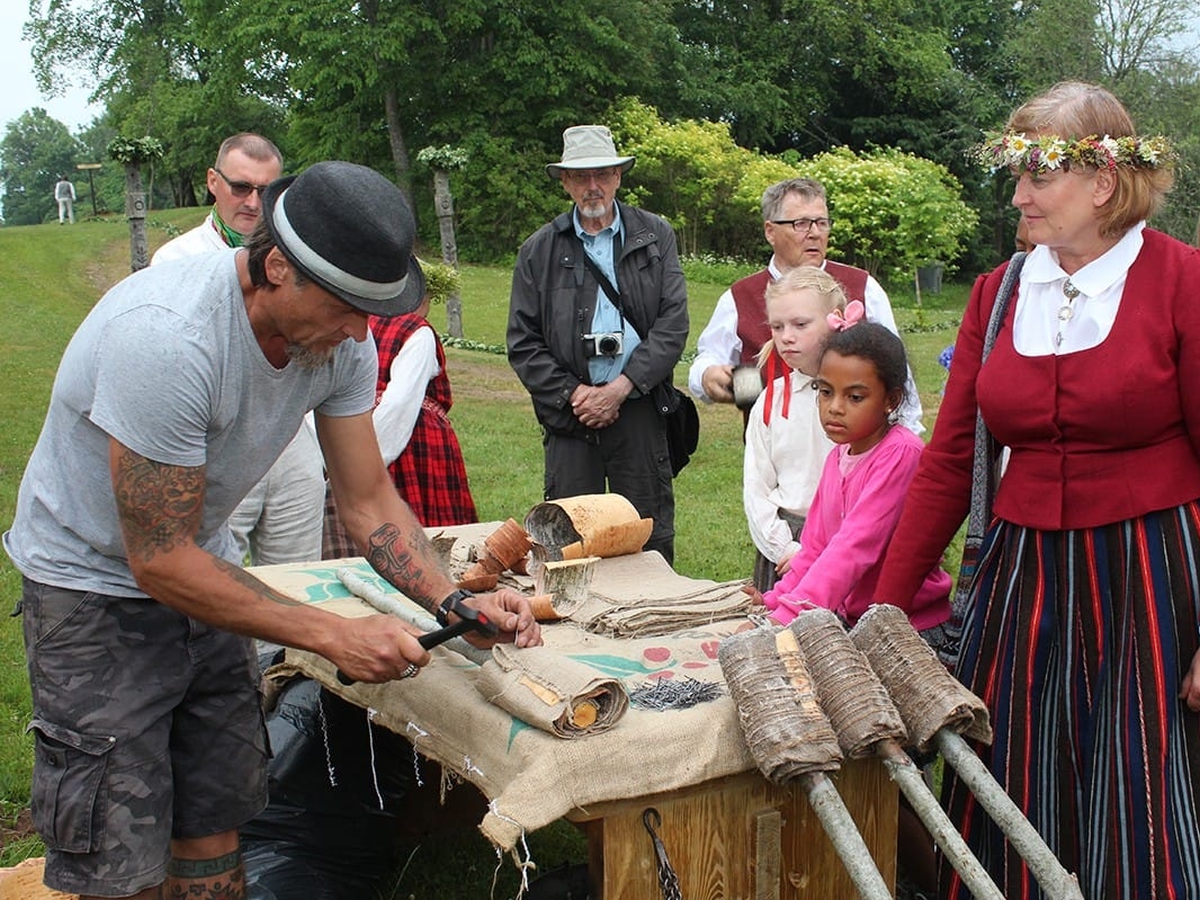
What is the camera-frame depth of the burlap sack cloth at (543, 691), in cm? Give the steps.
Edges: (484, 662), (618, 721)
Real size across the line of sight ~ 29.5 cm
Size in pixels = sqrt((618 - 484)**2 + (721 - 662)**2) = 146 px
Focal length ~ 1230 px
Distance from the camera = focal length * real size / size in pixels = 1230 * 29.5 / 146 = 248.5 cm
